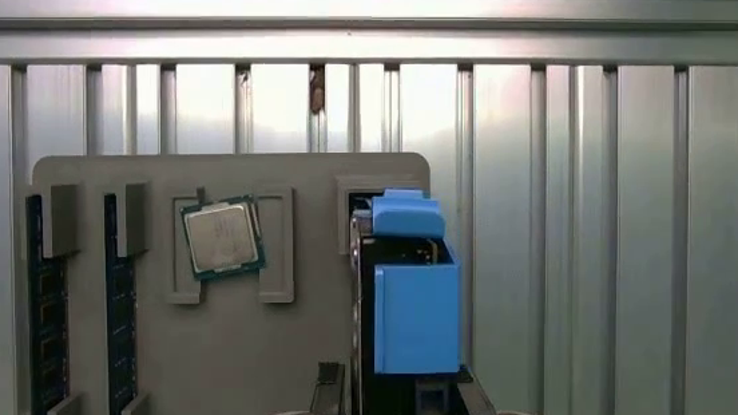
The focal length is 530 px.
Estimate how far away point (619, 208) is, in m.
0.290
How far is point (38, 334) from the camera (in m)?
0.256
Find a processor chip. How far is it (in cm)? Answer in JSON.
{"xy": [221, 228], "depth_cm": 26.4}
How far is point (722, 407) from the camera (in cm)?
29.3
